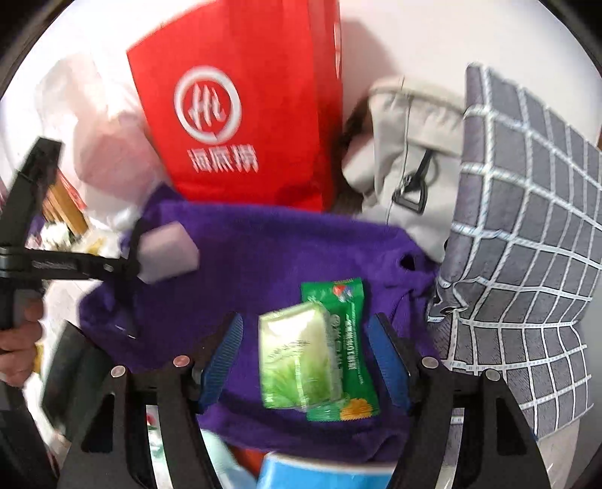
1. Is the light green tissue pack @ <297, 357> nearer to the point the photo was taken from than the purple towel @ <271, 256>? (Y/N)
Y
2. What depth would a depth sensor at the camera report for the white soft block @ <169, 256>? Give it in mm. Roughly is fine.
It's about 215 mm away.
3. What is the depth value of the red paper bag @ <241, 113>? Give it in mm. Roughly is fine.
The depth is 184 mm.
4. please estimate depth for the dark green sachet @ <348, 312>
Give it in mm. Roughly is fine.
It's 191 mm away.
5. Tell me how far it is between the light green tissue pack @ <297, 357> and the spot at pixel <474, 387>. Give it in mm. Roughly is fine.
~113 mm
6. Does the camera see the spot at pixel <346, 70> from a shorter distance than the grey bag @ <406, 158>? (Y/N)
N
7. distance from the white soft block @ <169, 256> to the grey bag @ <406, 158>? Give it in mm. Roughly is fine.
Best guess: 255 mm.
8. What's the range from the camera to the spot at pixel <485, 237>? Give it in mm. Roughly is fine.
About 126 mm from the camera.
